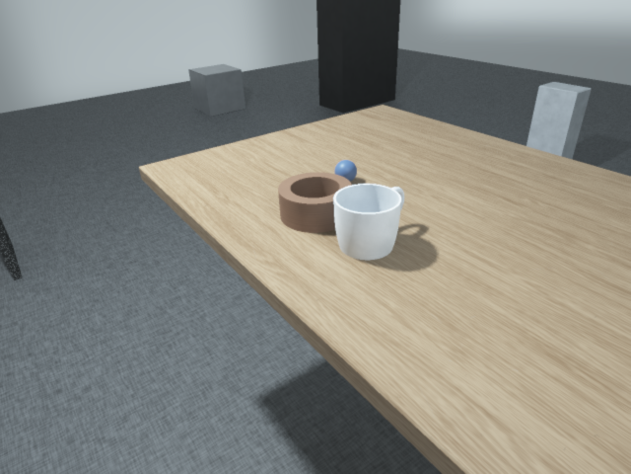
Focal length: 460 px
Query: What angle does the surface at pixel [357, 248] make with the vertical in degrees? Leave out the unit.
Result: 9
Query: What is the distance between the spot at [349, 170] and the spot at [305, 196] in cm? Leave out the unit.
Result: 10.5
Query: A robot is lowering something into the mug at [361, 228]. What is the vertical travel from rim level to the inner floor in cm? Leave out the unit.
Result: 6.8
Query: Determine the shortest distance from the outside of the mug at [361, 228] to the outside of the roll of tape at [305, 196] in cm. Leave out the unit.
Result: 1.7
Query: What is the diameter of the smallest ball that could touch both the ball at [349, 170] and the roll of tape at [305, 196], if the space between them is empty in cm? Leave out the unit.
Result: 5.7
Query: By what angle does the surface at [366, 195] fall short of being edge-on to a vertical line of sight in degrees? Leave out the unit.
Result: 1
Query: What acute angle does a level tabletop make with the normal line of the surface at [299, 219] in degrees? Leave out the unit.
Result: 0
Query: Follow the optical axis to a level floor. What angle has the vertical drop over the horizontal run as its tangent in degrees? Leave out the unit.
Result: 31
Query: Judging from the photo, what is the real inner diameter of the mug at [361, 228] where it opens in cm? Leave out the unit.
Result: 8.3
